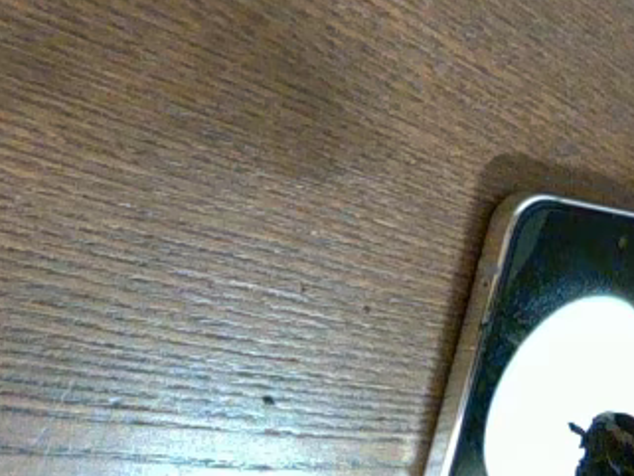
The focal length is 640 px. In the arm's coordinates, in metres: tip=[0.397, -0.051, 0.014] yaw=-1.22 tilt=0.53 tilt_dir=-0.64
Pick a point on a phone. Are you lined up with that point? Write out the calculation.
Phone: pixel (587, 283)
Going straight down, the gripper lands at: (227, 373)
Error right in the image ≈ 0.084 m
Error up in the image ≈ 0.010 m
Image right, in the arm's axes = (cos(yaw), sin(yaw)) = (cos(-1.22), sin(-1.22)) = (0.344, -0.939)
Image up, in the arm's axes = (-sin(yaw), cos(yaw)) = (0.939, 0.344)
Move = error right * image right + error up * image up = 0.084 * (0.344, -0.939) + 0.010 * (0.939, 0.344) = (0.038, -0.075) m
Goal = tip + move = (0.397, -0.051) + (0.038, -0.075) = (0.435, -0.126) m
Length of the move = sqrt(0.038^2 + (-0.075)^2) = 0.084 m
Lined up (within 0.02 m)? 0.084 >= 0.02, so no
